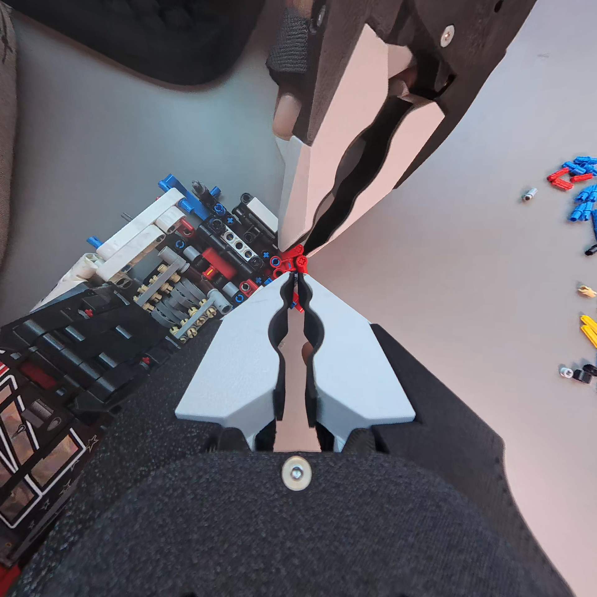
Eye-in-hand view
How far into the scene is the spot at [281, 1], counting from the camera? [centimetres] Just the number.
17.7
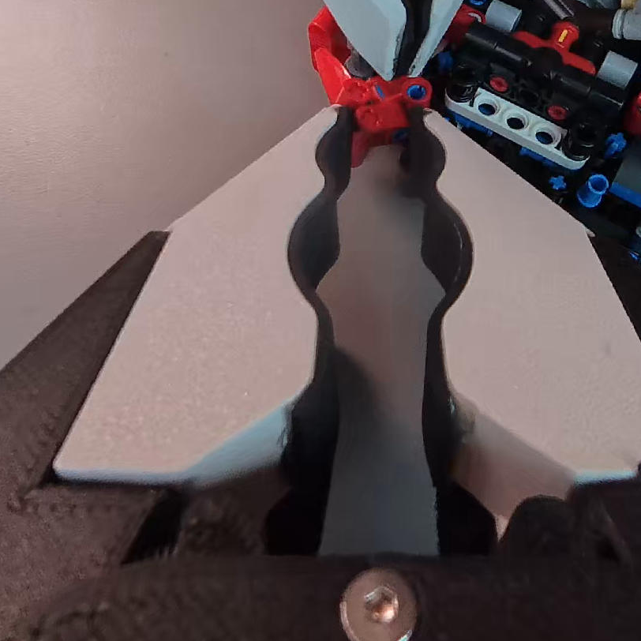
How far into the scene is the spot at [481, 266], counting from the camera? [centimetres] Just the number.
8.9
